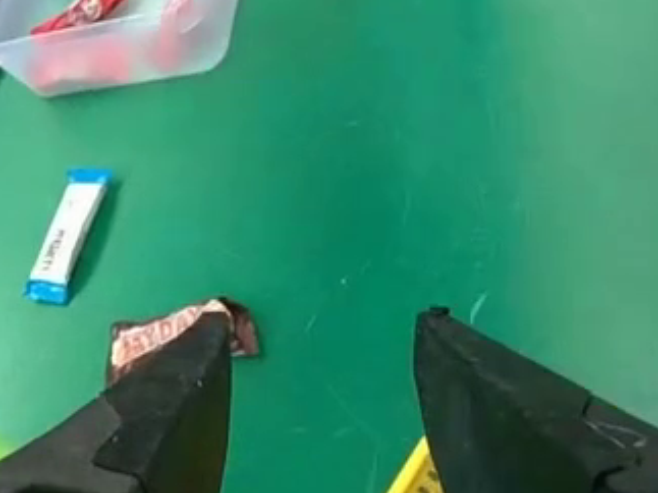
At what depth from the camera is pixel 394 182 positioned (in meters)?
0.366

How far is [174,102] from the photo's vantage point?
1.457 ft

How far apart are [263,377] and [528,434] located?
0.272 m

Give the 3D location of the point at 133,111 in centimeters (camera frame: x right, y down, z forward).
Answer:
(-13.8, -9.5, 45.1)

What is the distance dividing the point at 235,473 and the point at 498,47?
0.274 metres

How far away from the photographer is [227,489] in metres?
0.313

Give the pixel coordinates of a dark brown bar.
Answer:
[147,339]

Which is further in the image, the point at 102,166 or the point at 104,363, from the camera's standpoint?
the point at 102,166

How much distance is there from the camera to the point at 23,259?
41.7cm

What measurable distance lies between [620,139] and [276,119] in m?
0.193

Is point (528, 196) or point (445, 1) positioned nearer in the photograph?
point (528, 196)

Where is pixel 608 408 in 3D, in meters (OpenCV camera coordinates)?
(0.030, 0.018, 0.075)

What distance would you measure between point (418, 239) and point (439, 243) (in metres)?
0.011

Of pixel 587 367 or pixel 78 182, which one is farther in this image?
pixel 78 182

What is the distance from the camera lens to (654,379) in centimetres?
28.7

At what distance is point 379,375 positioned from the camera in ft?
1.047

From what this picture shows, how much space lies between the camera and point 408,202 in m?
0.358

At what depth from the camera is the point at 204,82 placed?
17.48 inches
